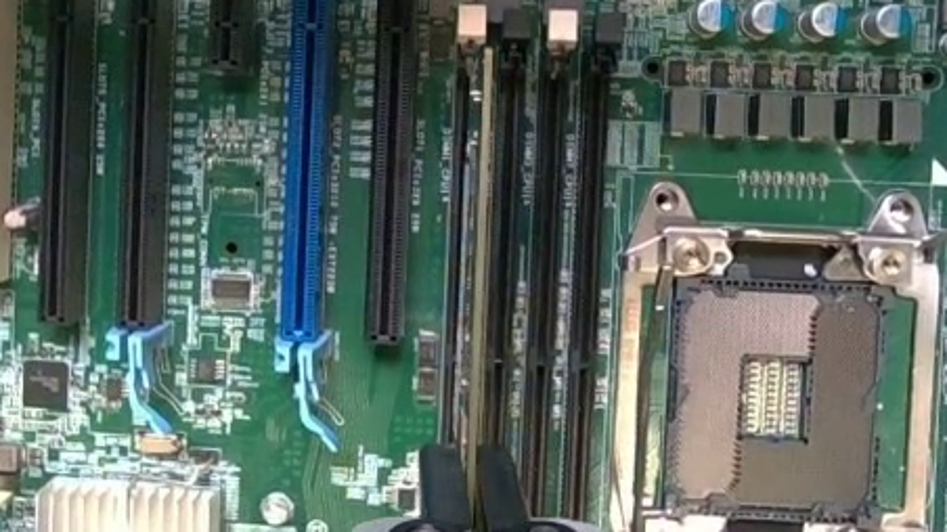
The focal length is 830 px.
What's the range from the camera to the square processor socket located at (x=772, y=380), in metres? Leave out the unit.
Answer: 0.202
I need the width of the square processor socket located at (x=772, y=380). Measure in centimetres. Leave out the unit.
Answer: 5.0
